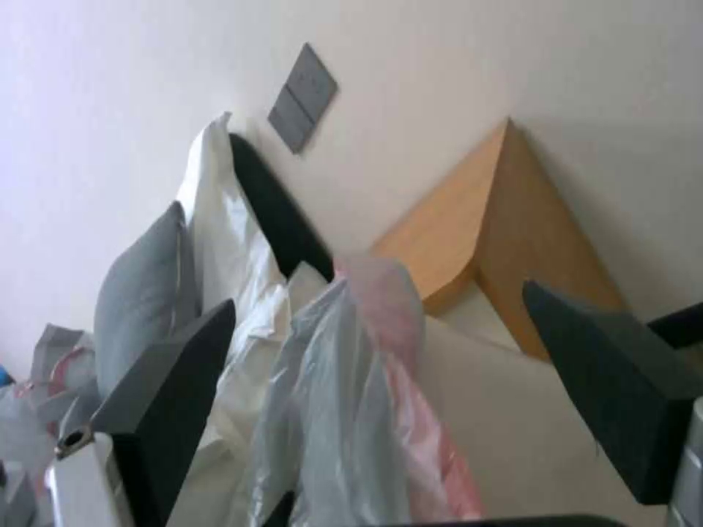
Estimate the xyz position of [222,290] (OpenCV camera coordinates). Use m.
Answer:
(-0.276, 0.042, 0.745)

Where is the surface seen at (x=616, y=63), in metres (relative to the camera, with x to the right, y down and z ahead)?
(0.356, -0.205, 0.481)

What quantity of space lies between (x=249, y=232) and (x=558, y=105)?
0.592 m

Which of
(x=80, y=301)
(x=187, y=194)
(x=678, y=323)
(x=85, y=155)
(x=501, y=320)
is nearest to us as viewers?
(x=501, y=320)

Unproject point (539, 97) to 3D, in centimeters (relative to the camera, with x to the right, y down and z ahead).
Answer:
(28.1, -18.9, 53.8)

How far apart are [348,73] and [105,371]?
619 mm

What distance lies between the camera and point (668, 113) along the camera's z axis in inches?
18.94

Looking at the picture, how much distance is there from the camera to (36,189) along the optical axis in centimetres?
140.0

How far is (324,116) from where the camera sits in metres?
0.712

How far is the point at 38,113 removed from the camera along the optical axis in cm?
114.2

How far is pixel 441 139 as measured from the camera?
63.1cm

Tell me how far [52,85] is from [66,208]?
463mm

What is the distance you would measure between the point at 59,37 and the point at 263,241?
744mm

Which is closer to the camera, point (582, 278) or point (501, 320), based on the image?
point (501, 320)

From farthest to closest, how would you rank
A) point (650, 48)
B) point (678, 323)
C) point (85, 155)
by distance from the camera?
point (85, 155) > point (678, 323) > point (650, 48)

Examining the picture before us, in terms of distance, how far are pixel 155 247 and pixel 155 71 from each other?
37.7 cm

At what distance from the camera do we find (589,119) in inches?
20.57

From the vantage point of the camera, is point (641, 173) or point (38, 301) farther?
point (38, 301)

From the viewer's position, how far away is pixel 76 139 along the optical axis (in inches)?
44.27

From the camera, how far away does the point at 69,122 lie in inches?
43.17

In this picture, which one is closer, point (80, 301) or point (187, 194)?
point (187, 194)

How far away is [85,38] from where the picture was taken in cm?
90.2

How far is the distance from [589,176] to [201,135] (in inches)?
28.70
